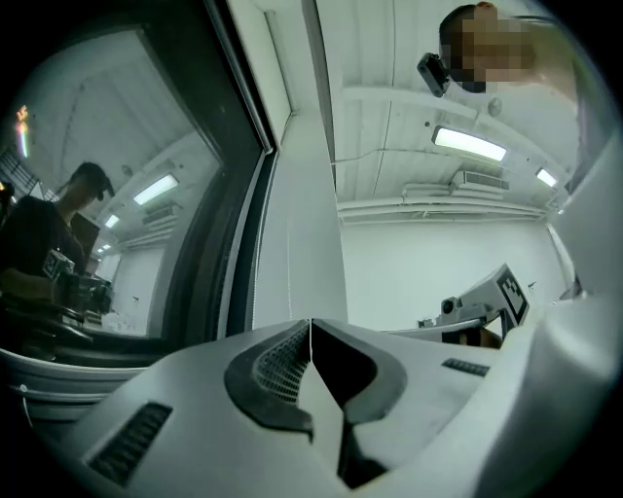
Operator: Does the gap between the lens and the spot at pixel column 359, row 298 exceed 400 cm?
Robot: No
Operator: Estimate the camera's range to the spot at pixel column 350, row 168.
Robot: 165.9 cm
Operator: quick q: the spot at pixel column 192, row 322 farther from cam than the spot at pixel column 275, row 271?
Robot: No
